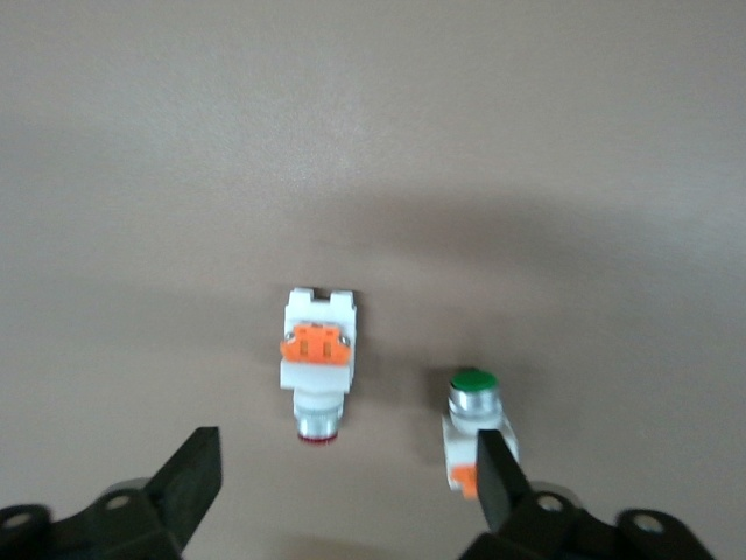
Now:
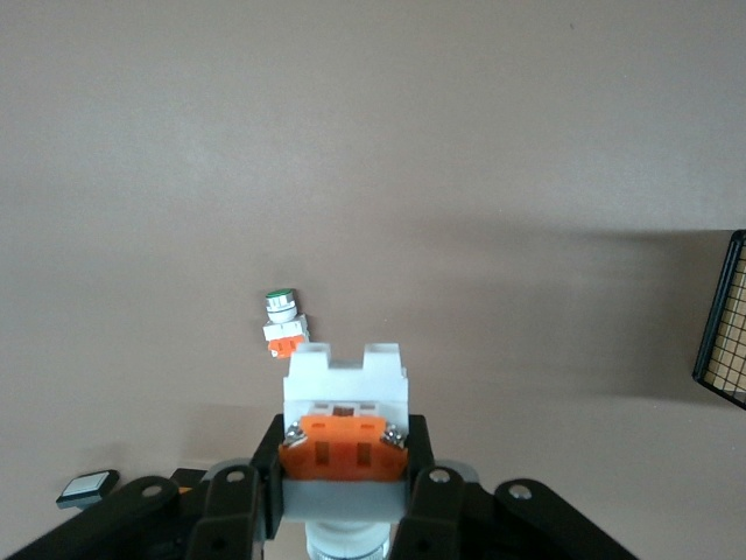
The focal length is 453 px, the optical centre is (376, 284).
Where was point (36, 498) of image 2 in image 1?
out of view
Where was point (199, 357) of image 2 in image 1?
[313, 467]
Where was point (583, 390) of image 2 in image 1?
out of view
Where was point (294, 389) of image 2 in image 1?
moved
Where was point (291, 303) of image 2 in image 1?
[498, 406]
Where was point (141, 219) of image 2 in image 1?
[239, 231]
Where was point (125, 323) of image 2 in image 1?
[193, 402]
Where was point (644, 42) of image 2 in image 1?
out of view
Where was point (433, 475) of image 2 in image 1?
on the gripper
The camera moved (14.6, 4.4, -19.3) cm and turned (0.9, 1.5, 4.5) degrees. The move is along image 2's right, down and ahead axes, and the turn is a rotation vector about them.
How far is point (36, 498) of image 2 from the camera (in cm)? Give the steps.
Same point in image 1: out of view, so can't triangulate
Depth ≈ 50.1 cm
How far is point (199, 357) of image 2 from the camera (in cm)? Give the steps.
Same point in image 1: (313, 467)
Lens distortion: small
With the camera's turn undone = (313, 467) rotated by (-0.9, -1.5, -4.5) degrees = (315, 481)
Parallax in y = 481 − 357 = 124 px
Pixels from centre = 481 − 284 = 197 px
Depth = (focal length × move down − pixels from centre × move ahead) ÷ parallax = (453 × 4.4 − 197 × (-19.3)) ÷ 124 = (1993.2 − (-3802.1)) ÷ 124 = 5795.3 ÷ 124 = 46.7 cm
